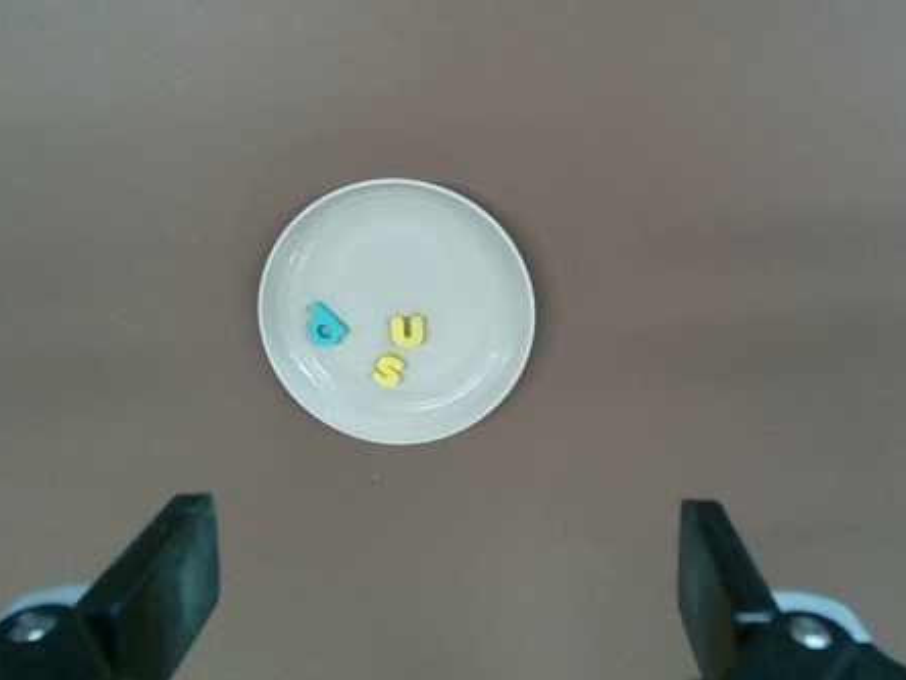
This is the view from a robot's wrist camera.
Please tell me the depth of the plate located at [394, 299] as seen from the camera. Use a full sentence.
Looking through the camera, the plate located at [394, 299] is about 0.584 m away.

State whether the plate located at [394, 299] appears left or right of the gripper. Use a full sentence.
Relative to the gripper, the plate located at [394, 299] is on the left.

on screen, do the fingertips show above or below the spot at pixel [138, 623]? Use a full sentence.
In the photo, the fingertips are above the spot at pixel [138, 623].

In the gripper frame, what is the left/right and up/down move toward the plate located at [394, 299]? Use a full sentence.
Aligning the claw with the plate located at [394, 299] in the end effector's frame takes 0.068 m left and 0.040 m down.

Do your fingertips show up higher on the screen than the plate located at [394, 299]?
No.

